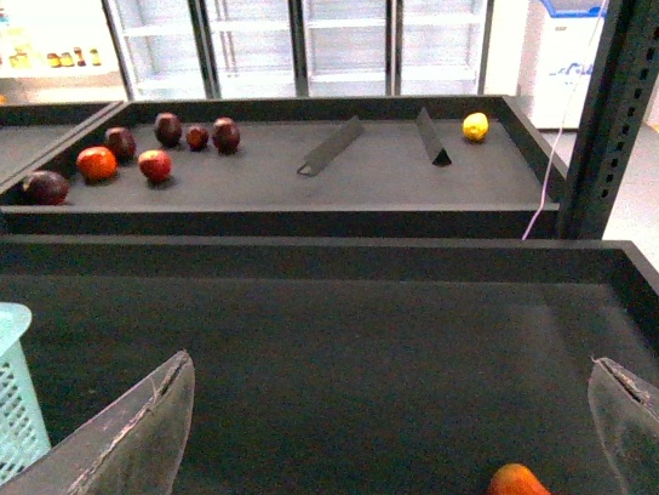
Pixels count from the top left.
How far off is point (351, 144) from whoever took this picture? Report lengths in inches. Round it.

Roughly 54 in.

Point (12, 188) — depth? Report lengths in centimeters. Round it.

Looks like 106 cm.

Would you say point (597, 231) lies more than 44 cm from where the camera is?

Yes.

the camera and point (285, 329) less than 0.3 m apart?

No.

